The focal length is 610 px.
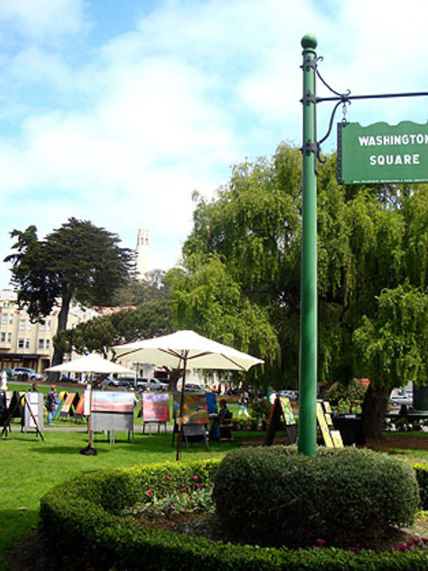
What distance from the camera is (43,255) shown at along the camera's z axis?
57.5 metres

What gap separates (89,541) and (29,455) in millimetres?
10394

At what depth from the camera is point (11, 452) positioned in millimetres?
15394

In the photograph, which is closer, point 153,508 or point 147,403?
point 153,508

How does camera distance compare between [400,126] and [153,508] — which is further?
[153,508]

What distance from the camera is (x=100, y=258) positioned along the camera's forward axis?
6066 cm

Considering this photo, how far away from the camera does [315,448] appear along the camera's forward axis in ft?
22.2

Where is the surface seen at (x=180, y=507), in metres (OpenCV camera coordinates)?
(-0.45, 3.04, 8.38)

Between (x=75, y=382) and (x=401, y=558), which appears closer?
(x=401, y=558)

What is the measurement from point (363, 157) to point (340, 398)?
82.9 feet

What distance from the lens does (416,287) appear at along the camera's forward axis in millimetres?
17182

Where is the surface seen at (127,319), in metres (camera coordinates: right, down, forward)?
(-9.83, 3.88, 69.77)

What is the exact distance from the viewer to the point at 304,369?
6796mm

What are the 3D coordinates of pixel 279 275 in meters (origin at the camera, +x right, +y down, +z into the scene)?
(2.08, -0.32, 19.23)

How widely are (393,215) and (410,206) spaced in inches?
22.6

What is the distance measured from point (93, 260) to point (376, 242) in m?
45.0

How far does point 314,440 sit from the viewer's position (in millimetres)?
6814

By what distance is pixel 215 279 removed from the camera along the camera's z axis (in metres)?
18.6

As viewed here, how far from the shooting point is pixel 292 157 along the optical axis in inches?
778

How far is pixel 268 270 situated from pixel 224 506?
13071 millimetres

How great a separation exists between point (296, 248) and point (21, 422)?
11.8 meters

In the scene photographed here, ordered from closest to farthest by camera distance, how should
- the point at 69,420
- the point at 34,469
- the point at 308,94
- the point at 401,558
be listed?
the point at 401,558, the point at 308,94, the point at 34,469, the point at 69,420

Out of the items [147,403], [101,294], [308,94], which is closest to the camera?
[308,94]
